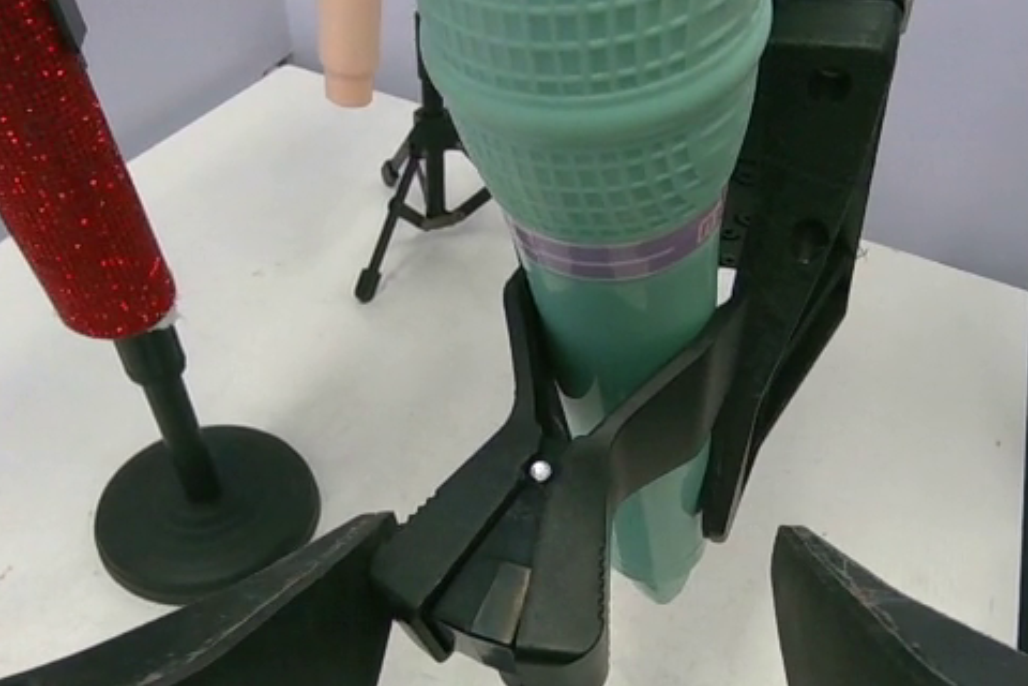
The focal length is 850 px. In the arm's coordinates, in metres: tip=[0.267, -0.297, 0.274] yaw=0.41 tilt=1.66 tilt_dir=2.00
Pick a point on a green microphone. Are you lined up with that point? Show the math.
Green microphone: pixel (594, 46)
Spot straight below the gripper: (581, 539)
Error right in the picture ~ -0.006 m
Error up in the picture ~ 0.007 m
Picture right, in the arm's axes = (cos(yaw), sin(yaw)) = (cos(0.41), sin(0.41)) = (0.917, 0.399)
Picture up, in the arm's axes = (-sin(yaw), cos(yaw)) = (-0.399, 0.917)
Move = error right * picture right + error up * picture up = -0.006 * (0.917, 0.399) + 0.007 * (-0.399, 0.917) = (-0.008, 0.004) m
Goal = tip + move = (0.267, -0.297) + (-0.008, 0.004) = (0.259, -0.293) m
Distance to move = sqrt((-0.008)**2 + 0.004**2) = 0.009 m
Lined up (within 0.02 m)? 0.009 < 0.02, so yes
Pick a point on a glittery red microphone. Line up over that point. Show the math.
Glittery red microphone: pixel (208, 506)
Spot straight below the gripper: (581, 539)
Error right in the picture ~ -0.179 m
Error up in the picture ~ 0.182 m
Picture right, in the arm's axes = (cos(yaw), sin(yaw)) = (cos(0.41), sin(0.41)) = (0.917, 0.399)
Picture up, in the arm's axes = (-sin(yaw), cos(yaw)) = (-0.399, 0.917)
Move = error right * picture right + error up * picture up = -0.179 * (0.917, 0.399) + 0.182 * (-0.399, 0.917) = (-0.237, 0.095) m
Goal = tip + move = (0.267, -0.297) + (-0.237, 0.095) = (0.030, -0.202) m
Distance to move = sqrt((-0.237)**2 + 0.095**2) = 0.255 m
Lined up to begin with (within 0.02 m)? 0.255 >= 0.02, so no
